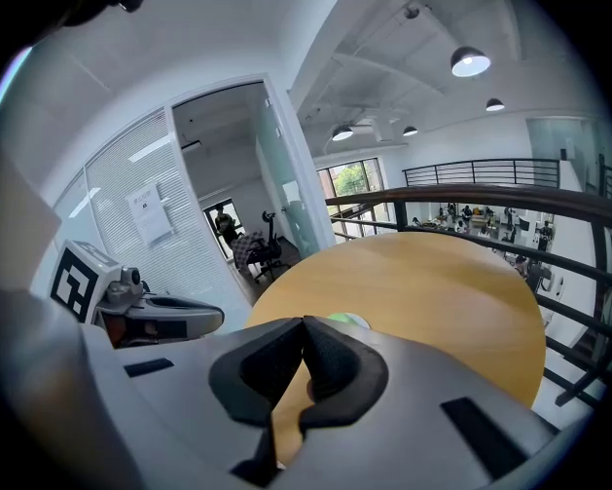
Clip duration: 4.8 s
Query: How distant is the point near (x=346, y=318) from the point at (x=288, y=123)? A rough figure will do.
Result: I'd say 1.5 m.
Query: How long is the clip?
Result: 4.8 s
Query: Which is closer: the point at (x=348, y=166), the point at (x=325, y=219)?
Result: The point at (x=325, y=219), I think.
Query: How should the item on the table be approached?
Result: Slowly, with the jaws open
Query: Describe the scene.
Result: A gripper with black fingertips points at a round wooden table beside a dark railing. Beyond the railing is a lower office area with people and desks, and to the left is a glass-walled room with an open doorway. Another gripper-like device with a black and white marker is at the left.
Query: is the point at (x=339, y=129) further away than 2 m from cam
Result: Yep.
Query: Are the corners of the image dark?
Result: Yes, the fisheye view darkens them
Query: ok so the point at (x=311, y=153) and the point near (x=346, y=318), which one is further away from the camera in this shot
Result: The point at (x=311, y=153) is the farther one.
